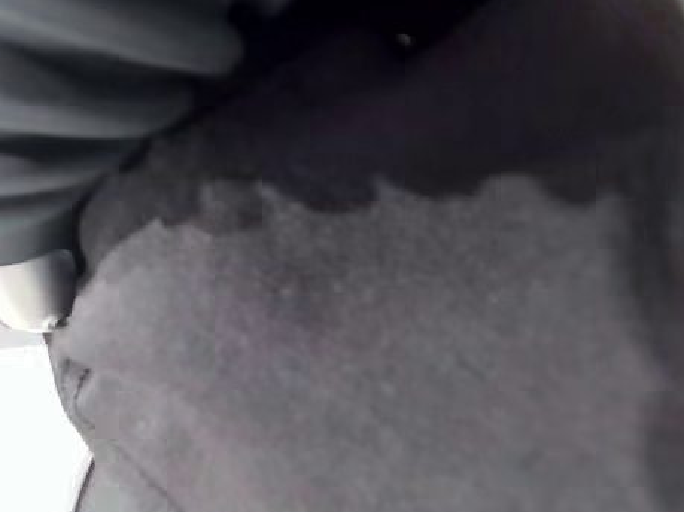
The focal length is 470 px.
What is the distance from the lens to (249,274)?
0.067 metres

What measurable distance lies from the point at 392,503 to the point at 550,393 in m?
0.025

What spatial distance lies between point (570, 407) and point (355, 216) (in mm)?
39

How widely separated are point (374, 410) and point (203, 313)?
0.028 m

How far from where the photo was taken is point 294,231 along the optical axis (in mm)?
71

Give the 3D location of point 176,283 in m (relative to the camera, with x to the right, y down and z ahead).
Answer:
(-0.025, 0.004, 0.069)

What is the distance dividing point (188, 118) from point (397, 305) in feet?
0.147

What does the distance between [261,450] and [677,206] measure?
6.6cm

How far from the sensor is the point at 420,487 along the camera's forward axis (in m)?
0.060

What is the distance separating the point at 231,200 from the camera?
0.071 m

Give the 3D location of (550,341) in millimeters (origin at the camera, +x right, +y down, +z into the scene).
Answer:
(28, 12, 66)

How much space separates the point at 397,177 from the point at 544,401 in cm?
3.7

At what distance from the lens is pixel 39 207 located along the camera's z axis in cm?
6.9

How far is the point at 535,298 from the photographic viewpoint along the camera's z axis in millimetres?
68

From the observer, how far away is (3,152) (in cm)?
6.1

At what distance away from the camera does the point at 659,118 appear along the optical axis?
0.238ft

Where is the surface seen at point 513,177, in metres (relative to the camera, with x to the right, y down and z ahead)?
(0.025, -0.011, 0.073)

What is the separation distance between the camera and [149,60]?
0.200 feet
